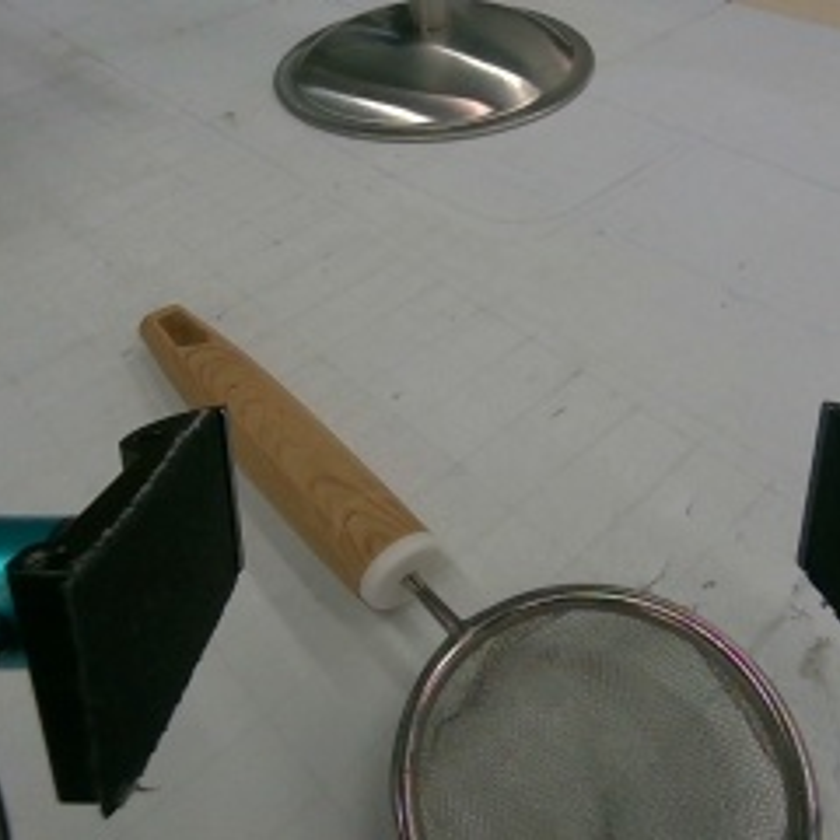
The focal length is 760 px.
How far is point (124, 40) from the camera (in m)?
0.403
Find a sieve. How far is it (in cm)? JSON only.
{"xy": [596, 726], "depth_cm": 14.6}
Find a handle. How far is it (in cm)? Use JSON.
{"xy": [351, 516], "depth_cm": 15.7}
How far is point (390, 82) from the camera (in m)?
0.331
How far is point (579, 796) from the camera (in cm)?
13.8
